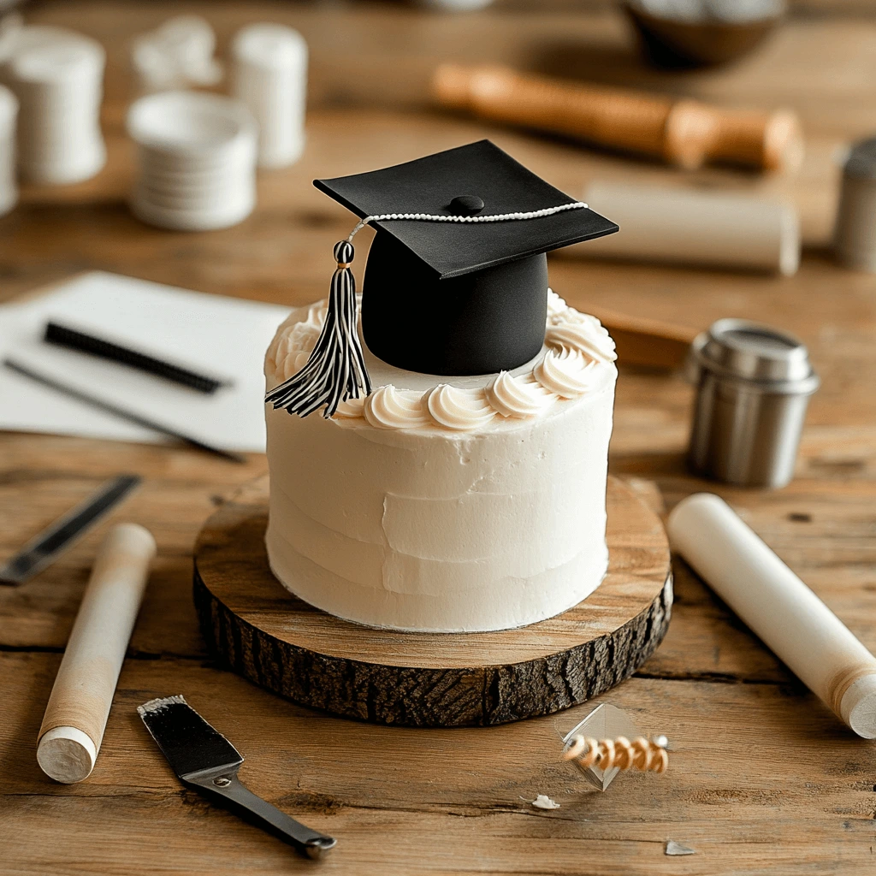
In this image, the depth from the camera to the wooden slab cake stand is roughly 75.9 cm.
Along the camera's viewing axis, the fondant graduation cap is 71.6 cm out.
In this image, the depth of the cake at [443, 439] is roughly 73.4 cm.
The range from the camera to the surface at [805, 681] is 79.8 cm.
